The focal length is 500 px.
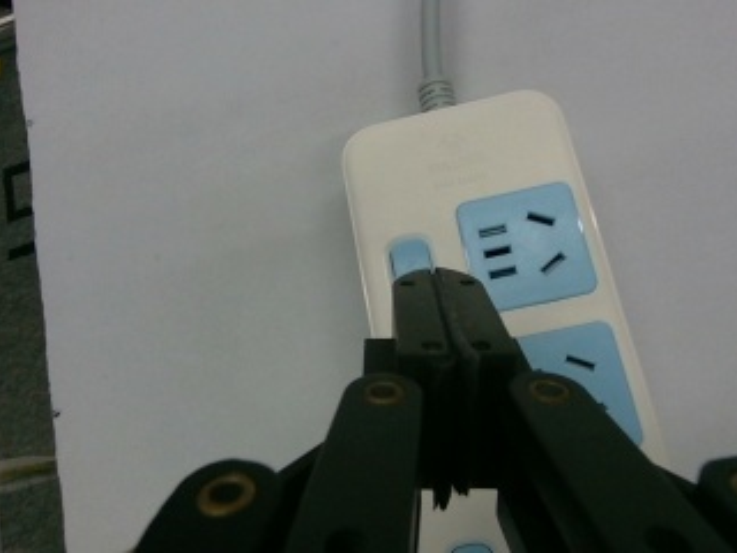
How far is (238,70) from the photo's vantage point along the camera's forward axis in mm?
209

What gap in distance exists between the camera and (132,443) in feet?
0.594

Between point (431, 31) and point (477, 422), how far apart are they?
150 millimetres

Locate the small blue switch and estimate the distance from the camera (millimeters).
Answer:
(408, 256), 147 millimeters

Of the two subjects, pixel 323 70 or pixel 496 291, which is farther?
pixel 323 70

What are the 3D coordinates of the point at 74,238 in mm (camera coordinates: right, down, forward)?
(-117, -15, 205)

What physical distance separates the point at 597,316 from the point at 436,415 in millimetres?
79

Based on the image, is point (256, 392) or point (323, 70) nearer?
point (256, 392)

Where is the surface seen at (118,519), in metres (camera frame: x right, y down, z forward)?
(-0.086, 0.084, 0.176)

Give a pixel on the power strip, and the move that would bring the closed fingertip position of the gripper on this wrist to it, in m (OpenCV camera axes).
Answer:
(482, 173), offset (0.019, -0.039, 0.037)

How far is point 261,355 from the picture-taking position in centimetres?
18.0

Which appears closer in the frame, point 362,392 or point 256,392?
point 362,392

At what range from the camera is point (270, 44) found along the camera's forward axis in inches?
8.25

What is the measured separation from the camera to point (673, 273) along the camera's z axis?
0.161 meters

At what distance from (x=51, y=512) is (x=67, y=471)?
85.1cm

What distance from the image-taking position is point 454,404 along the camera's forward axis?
77 millimetres

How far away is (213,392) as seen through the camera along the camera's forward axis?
0.590 ft

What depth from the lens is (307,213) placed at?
18.9cm

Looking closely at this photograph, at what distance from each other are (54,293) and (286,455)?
0.113 meters
